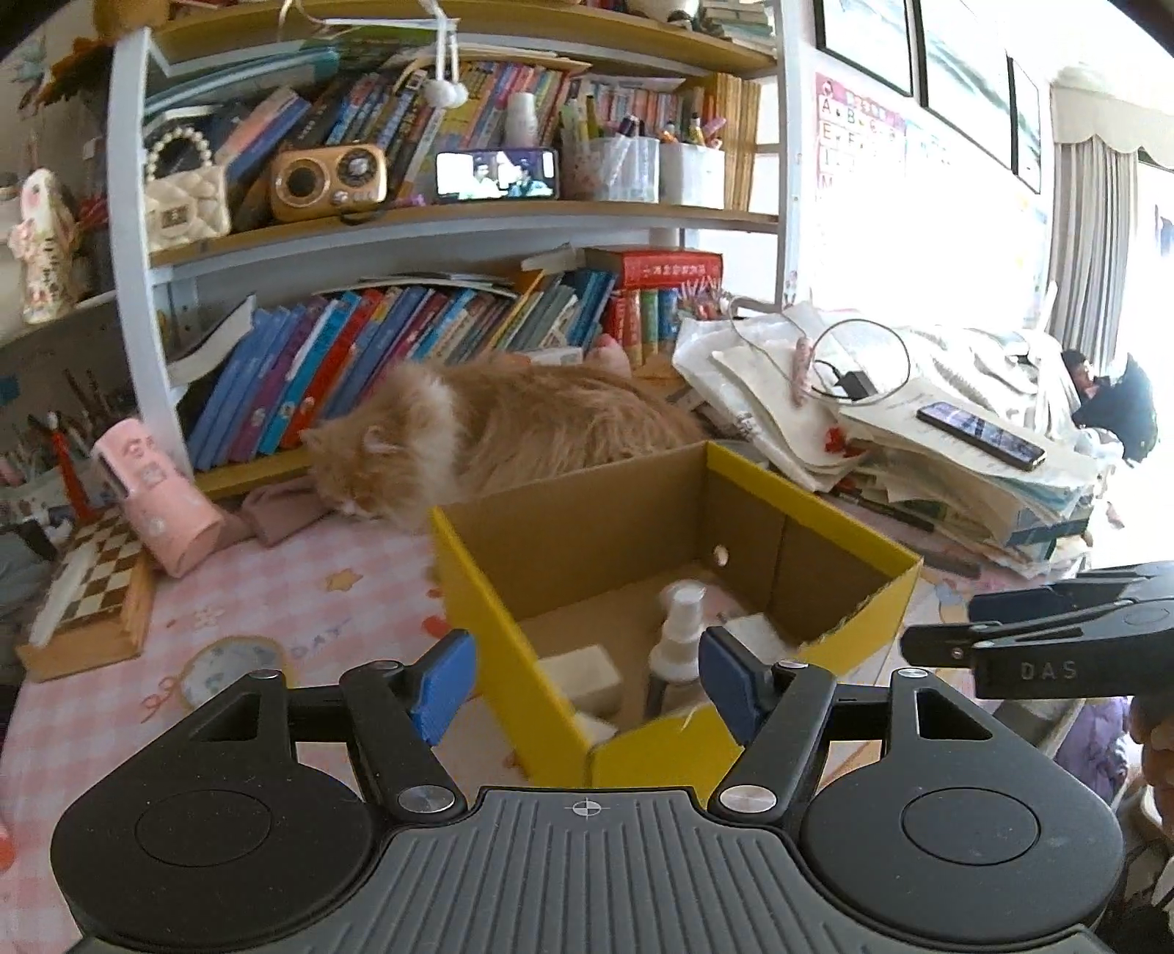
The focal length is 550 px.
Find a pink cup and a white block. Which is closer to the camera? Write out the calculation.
Pink cup: pixel (173, 518), depth ≈ 41.5 cm
White block: pixel (585, 674), depth ≈ 33.4 cm
Comparison: 33.4 < 41.5
Answer: white block
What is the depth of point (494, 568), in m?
0.389
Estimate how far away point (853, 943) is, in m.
0.035
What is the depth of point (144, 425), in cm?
43.4
